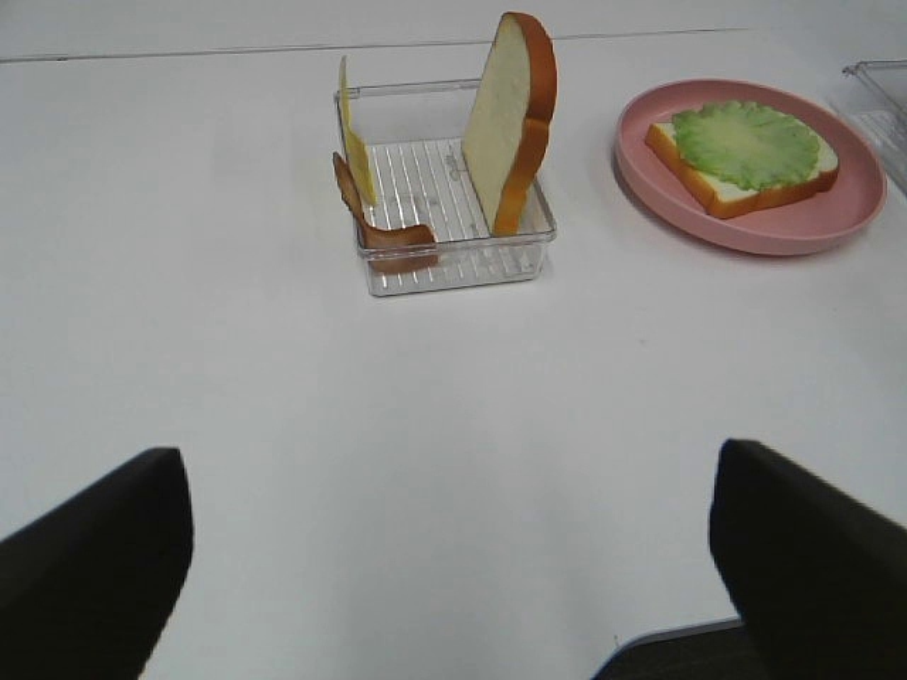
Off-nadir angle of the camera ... 38 degrees
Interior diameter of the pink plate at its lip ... 0.191 meters
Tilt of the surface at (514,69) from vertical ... 9 degrees
